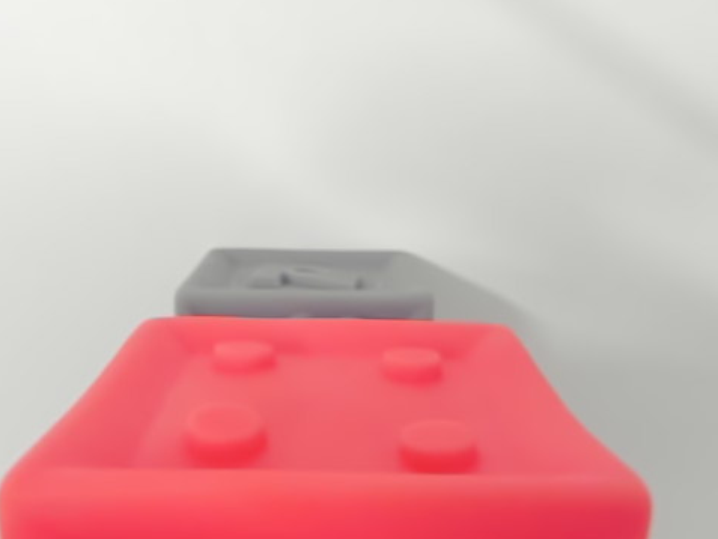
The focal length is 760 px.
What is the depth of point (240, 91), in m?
0.20
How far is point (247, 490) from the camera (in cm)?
6.6
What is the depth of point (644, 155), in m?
0.20
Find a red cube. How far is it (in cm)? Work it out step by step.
Location: (282, 508)
Endpoints: (0, 508), (648, 508)
Size in pixels = 648 - 0 = 648 px
Physical size ≈ 5.7 cm
Distance = focal length × physical size / size in pixels = 760 × 5.7 / 648 = 6.7 cm
